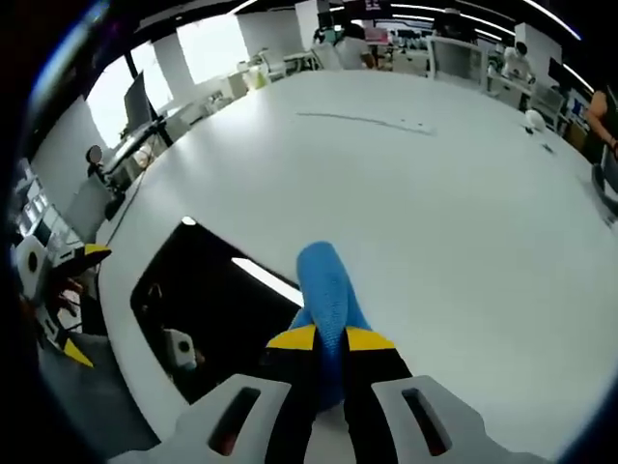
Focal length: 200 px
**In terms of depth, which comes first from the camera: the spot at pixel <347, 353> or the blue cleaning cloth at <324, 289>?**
The spot at pixel <347, 353> is closer to the camera.

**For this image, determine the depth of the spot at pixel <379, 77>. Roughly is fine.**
The camera is 56 centimetres from the spot at pixel <379, 77>.

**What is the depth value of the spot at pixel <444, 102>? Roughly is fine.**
38 centimetres from the camera.

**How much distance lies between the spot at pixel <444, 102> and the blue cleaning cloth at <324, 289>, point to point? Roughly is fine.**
Best guess: 57 centimetres.

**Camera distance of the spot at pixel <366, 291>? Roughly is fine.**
That's 15 centimetres.

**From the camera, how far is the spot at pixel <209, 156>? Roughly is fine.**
The camera is 36 centimetres from the spot at pixel <209, 156>.

